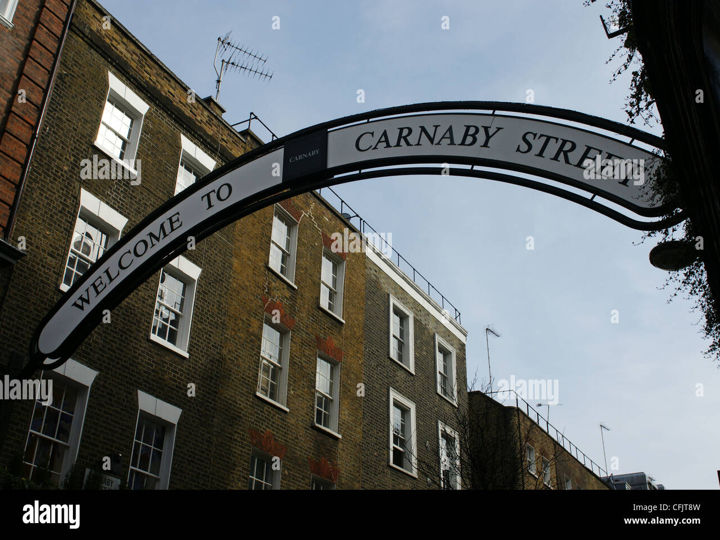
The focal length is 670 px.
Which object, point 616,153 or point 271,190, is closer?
point 616,153

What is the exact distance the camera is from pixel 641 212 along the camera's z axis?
21.0 feet

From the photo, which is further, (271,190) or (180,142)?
(180,142)

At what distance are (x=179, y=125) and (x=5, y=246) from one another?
21.5 feet

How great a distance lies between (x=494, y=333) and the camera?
3842 centimetres

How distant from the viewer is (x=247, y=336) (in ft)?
57.1

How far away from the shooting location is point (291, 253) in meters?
20.3

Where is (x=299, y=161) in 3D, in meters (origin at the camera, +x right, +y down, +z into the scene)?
(-0.78, -1.39, 8.68)

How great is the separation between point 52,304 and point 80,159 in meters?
3.23

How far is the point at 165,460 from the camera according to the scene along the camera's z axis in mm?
14251

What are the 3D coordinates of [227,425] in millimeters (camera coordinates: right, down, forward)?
(-3136, 3678, 16022)

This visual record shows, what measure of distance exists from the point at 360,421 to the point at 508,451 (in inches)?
230

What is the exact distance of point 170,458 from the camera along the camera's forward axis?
561 inches

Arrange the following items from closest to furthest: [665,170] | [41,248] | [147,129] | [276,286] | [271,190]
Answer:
[665,170] < [271,190] < [41,248] < [147,129] < [276,286]

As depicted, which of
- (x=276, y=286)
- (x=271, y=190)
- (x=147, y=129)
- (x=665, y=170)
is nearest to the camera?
(x=665, y=170)

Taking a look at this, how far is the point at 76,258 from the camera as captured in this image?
13.6 meters

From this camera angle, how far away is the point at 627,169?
664 cm

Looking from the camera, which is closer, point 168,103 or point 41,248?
point 41,248

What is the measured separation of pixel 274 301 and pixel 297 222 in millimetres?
3102

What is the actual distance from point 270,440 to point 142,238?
895cm

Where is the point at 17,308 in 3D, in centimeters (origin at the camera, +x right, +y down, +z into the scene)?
(-611, 69, 1204)

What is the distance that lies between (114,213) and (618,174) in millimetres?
10970

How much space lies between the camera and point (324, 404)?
2010cm
